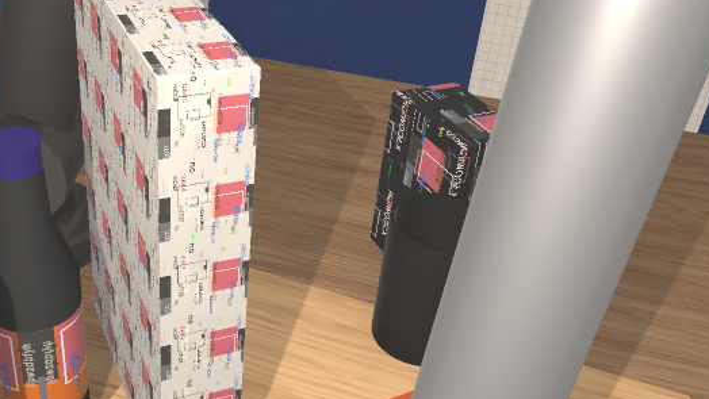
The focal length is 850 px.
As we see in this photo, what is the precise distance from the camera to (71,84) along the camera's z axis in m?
0.65

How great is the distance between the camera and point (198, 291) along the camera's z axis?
46.6 centimetres

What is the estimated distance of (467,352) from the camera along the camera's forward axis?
1.073 ft

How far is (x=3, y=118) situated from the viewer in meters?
0.65

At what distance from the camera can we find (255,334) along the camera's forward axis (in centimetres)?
68.7

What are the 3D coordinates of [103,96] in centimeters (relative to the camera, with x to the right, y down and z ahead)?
(-15.3, -6.3, 51.0)

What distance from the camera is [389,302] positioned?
66.8 centimetres

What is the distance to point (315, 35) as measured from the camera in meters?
2.85

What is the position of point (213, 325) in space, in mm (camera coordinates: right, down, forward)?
(-81, 73, 485)

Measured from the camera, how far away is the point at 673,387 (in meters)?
0.70

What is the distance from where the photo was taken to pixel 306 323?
0.71m
